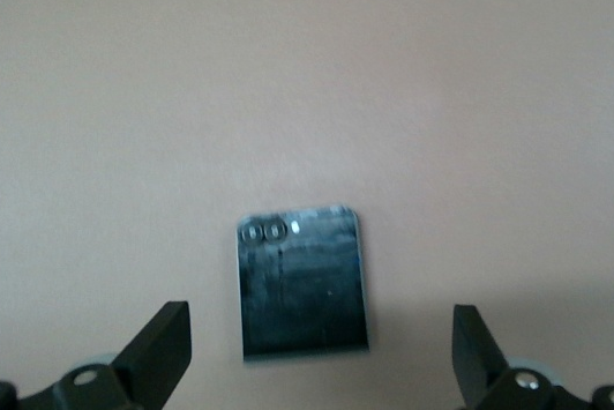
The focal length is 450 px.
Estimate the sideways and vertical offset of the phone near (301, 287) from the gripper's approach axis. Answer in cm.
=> Go 2 cm to the left and 3 cm down.
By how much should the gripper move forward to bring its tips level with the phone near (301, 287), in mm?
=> Estimated 98 mm.
